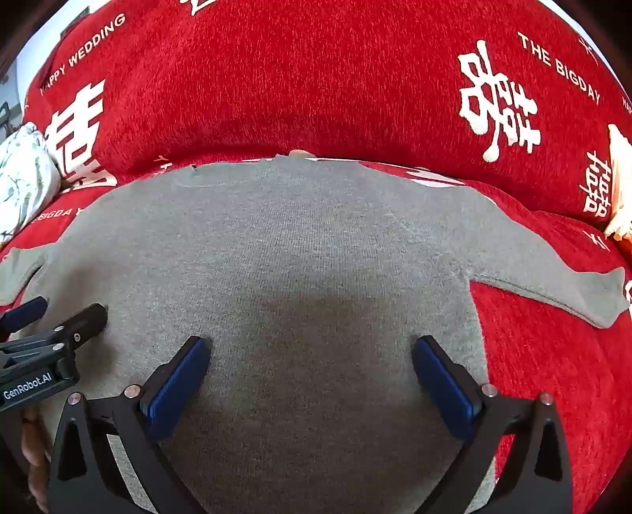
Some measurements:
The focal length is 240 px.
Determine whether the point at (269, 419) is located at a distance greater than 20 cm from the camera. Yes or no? no
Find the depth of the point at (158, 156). ~33.9 cm
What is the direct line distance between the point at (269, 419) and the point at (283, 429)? ~0.7 cm
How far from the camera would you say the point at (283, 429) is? ~8.5 cm
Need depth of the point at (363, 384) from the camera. ~9.8 cm
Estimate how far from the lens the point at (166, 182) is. ~26.8 cm
